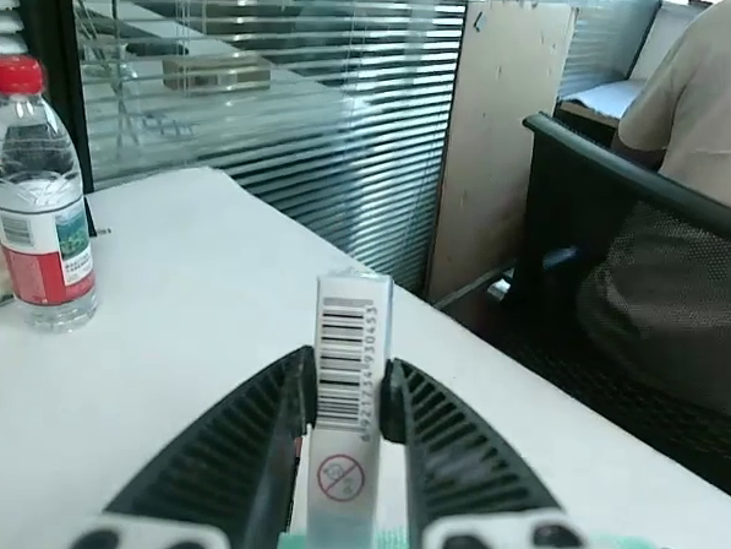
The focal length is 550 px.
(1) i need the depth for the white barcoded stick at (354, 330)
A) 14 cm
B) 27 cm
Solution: A) 14 cm
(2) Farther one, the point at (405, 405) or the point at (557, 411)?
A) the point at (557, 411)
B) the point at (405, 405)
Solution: A) the point at (557, 411)
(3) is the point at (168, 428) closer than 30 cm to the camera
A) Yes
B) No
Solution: B) No
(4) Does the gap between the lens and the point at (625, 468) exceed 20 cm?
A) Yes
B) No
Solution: A) Yes
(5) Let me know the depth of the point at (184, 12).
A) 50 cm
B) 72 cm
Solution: B) 72 cm
